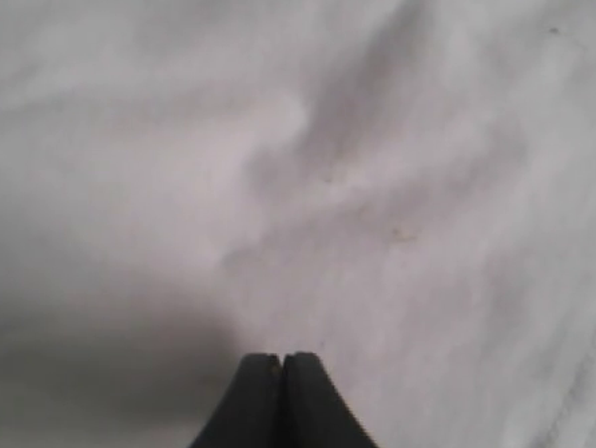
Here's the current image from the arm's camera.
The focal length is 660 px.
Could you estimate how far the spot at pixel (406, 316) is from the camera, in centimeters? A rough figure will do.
Approx. 15 centimeters.
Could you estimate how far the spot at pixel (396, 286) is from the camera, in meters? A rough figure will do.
Approx. 0.15 meters.
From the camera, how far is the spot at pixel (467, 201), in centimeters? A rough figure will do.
Approx. 15 centimeters.
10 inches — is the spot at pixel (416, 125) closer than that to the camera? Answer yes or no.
Yes.
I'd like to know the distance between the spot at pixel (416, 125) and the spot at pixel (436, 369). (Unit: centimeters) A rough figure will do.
Approx. 5 centimeters.
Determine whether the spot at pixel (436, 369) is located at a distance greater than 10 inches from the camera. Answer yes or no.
No.
